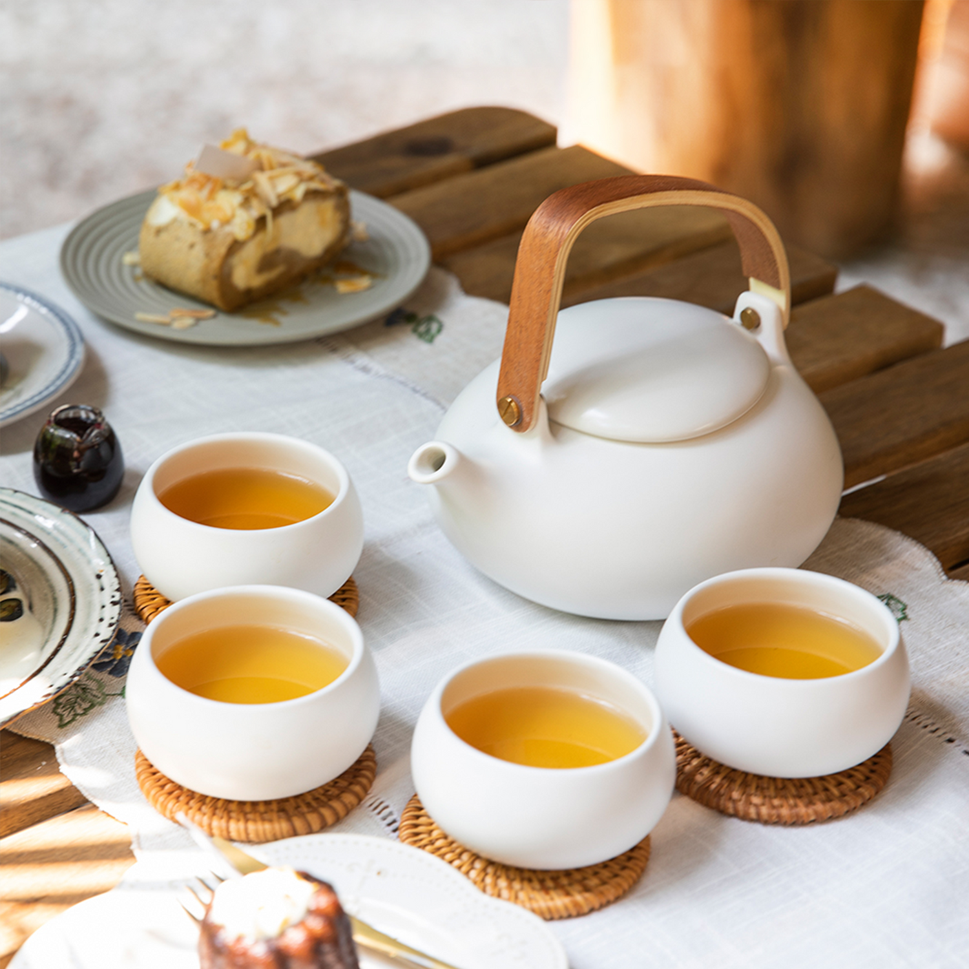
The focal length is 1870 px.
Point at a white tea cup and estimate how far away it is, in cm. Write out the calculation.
Position in the image: (542, 794)
Endpoints: (411, 761), (674, 778)
Size in the image = √((674 - 411)² + (778 - 761)²) = 264 px
True size ≈ 9.1 cm
Depth = focal length × true size / size in the image = 1870 × 9.1 / 264 = 64.5 cm
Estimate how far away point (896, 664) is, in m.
0.680
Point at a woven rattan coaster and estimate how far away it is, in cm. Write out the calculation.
Position in the image: (528, 880)
Endpoints: (400, 839), (623, 893)
Size in the image = √((623 - 400)² + (893 - 839)²) = 229 px
True size ≈ 8.1 cm
Depth = focal length × true size / size in the image = 1870 × 8.1 / 229 = 66.1 cm
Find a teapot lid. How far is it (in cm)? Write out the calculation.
Position in the image: (650, 370)
Endpoints: (550, 368), (769, 370)
Size in the image = √((769 - 550)² + (370 - 368)²) = 219 px
True size ≈ 8.8 cm
Depth = focal length × true size / size in the image = 1870 × 8.8 / 219 = 75.1 cm
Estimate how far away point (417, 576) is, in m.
0.826
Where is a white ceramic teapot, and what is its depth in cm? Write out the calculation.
Position in the image: (633, 427)
Endpoints: (520, 594), (772, 226)
Size in the image = √((772 - 520)² + (594 - 226)²) = 446 px
True size ≈ 17.9 cm
Depth = focal length × true size / size in the image = 1870 × 17.9 / 446 = 75.1 cm
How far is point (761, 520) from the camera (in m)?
0.759
